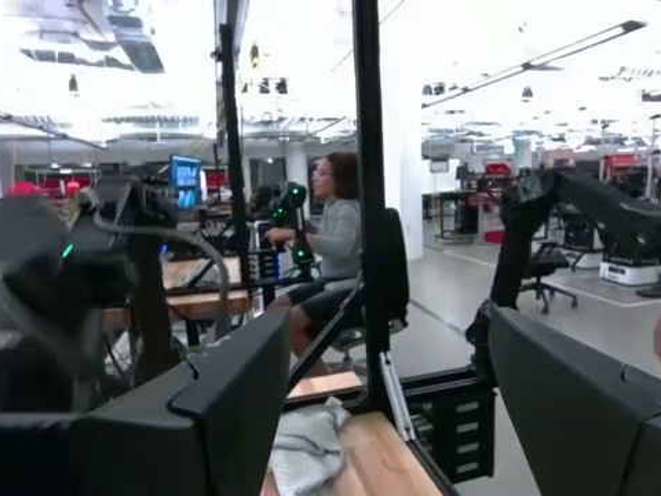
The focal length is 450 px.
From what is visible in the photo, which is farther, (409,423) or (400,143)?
(400,143)

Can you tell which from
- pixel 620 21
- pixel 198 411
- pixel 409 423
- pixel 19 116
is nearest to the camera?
pixel 198 411

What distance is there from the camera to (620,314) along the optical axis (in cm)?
358.9

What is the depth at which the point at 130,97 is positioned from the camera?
4.835 meters

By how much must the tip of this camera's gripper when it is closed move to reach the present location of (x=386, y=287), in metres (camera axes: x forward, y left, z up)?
(0.654, -0.079, -0.047)

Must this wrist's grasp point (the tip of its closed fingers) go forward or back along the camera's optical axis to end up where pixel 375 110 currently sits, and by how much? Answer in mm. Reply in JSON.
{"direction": "forward", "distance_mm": 616}

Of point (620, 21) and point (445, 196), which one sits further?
point (445, 196)

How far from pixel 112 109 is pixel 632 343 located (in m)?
5.265

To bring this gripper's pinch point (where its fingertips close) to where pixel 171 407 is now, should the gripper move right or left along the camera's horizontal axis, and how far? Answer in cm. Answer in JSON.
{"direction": "left", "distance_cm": 3.8}

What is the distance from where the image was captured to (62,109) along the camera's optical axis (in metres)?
4.797

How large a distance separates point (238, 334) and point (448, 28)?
4942 mm

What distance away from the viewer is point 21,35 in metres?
4.485

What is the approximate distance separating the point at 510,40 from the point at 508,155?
4.351ft

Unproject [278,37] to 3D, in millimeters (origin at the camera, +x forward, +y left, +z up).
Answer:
(4719, 535, 2202)

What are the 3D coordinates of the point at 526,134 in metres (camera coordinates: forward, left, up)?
(5.142, -2.328, 1.347)

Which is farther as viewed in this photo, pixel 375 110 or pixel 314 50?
pixel 314 50

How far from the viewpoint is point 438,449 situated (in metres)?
0.811

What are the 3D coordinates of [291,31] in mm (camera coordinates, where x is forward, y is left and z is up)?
(4613, 397, 2228)

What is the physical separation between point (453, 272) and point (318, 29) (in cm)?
296.1

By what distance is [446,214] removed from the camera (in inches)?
220.58

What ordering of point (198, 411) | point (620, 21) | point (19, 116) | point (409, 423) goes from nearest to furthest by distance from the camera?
point (198, 411)
point (409, 423)
point (620, 21)
point (19, 116)

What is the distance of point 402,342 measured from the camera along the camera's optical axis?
321.7cm

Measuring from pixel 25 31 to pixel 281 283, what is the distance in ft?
13.916

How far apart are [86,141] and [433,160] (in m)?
3.866

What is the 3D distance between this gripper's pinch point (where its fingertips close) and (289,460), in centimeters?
59.3

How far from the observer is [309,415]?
2.400 feet

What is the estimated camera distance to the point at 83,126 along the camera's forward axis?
190.96 inches
